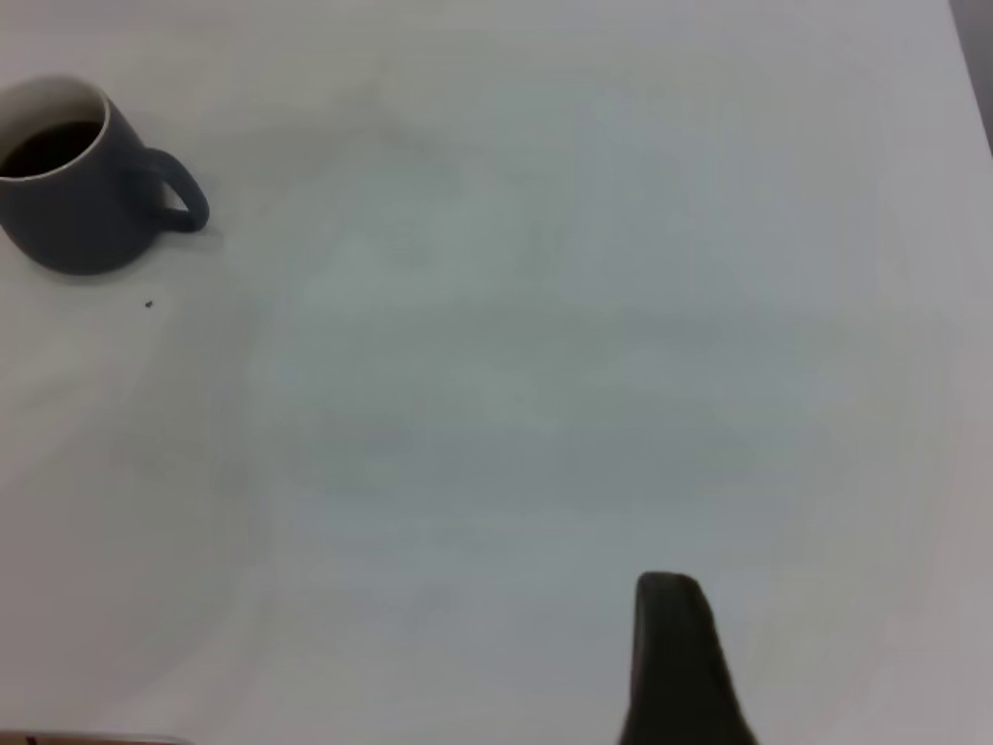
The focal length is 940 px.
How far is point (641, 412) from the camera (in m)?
0.51
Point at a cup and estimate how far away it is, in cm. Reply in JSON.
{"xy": [84, 208], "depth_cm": 50.5}
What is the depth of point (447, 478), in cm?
49.2
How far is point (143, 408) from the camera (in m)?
0.51
